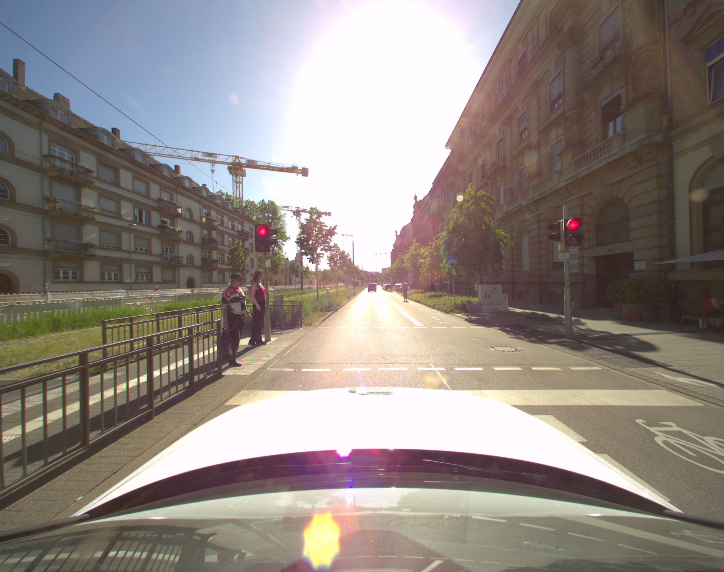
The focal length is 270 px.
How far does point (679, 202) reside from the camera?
30.2 feet

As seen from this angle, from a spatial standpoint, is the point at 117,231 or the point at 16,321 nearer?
the point at 16,321

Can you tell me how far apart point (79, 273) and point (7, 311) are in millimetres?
17127

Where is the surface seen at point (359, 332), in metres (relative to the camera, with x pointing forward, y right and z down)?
(8.66, -0.24, 1.51)

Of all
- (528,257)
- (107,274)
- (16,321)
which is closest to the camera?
(16,321)

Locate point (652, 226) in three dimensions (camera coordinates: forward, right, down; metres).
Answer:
(9.91, 10.44, -2.08)

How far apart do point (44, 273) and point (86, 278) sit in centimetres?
306

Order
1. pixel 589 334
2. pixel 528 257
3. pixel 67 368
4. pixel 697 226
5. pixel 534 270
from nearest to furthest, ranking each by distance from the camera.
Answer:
pixel 67 368 < pixel 589 334 < pixel 697 226 < pixel 534 270 < pixel 528 257

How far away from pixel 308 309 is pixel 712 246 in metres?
15.2

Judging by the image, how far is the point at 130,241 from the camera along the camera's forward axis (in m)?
28.2

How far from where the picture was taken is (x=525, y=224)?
18.3m

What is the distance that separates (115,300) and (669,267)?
24855mm

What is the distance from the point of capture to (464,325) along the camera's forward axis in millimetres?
10182

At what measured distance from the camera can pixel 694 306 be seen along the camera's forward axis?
7.16 m

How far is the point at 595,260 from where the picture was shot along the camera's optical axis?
13186 millimetres

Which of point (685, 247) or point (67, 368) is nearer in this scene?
point (67, 368)

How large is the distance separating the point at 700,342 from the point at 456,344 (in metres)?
5.31

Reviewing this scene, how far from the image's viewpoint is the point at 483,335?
26.7 feet

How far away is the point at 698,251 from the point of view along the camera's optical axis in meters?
8.75

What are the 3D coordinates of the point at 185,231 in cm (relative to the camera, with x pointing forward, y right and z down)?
(3655, -2455, -703)

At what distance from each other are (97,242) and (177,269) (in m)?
10.1

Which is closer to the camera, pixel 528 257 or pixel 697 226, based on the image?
pixel 697 226

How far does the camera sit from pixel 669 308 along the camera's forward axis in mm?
8984
